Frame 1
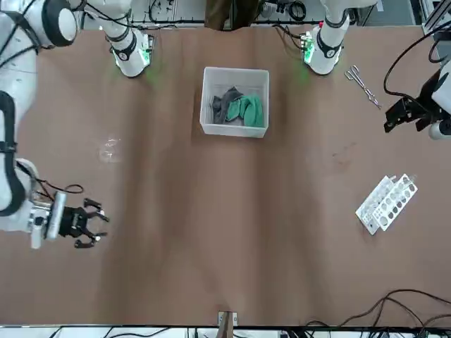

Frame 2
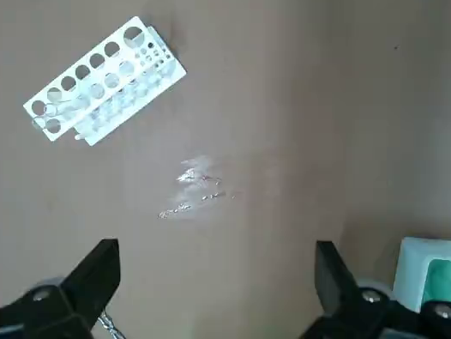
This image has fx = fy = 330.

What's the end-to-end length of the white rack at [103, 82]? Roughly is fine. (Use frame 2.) 24 centimetres
